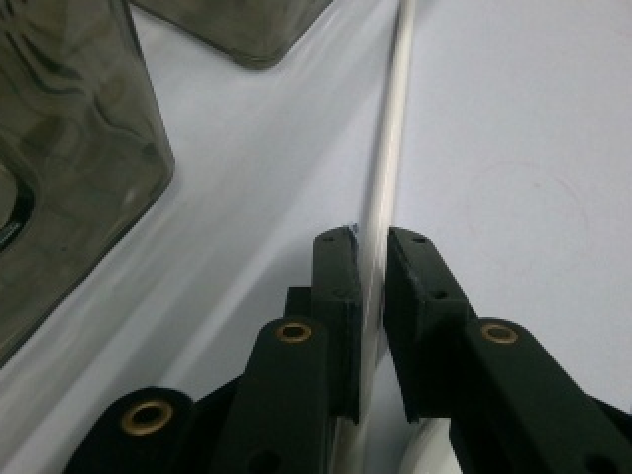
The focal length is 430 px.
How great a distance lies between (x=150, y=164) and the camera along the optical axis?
4.19 inches

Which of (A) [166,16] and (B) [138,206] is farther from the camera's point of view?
(A) [166,16]

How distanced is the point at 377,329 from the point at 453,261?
0.039 meters

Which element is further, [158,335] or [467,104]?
[467,104]

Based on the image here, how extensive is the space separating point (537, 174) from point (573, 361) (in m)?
0.058

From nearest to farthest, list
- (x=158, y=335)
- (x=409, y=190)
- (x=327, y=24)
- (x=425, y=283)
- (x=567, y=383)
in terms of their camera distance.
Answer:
(x=567, y=383), (x=425, y=283), (x=158, y=335), (x=409, y=190), (x=327, y=24)

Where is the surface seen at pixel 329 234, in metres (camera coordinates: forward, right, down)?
(0.105, 0.003, -0.001)

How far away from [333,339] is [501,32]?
144 millimetres

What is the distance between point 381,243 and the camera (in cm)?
10.2

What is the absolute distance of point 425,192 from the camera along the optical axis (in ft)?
0.421

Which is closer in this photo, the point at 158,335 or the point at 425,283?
the point at 425,283

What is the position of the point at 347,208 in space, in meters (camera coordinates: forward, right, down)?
(0.122, 0.009, -0.008)

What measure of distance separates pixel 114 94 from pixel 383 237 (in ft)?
0.209

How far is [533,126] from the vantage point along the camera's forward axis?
0.468 feet

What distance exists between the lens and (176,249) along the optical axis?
4.49 inches

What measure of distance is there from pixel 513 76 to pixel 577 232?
2.40 inches

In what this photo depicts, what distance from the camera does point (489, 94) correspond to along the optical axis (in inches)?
5.77

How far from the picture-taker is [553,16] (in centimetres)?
16.6

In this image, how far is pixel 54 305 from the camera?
0.104 meters

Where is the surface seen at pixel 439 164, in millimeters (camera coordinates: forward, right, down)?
(133, 38, -23)

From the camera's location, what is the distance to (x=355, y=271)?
3.34 inches

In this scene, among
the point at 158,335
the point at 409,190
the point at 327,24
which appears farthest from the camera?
the point at 327,24

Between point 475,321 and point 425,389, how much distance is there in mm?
15
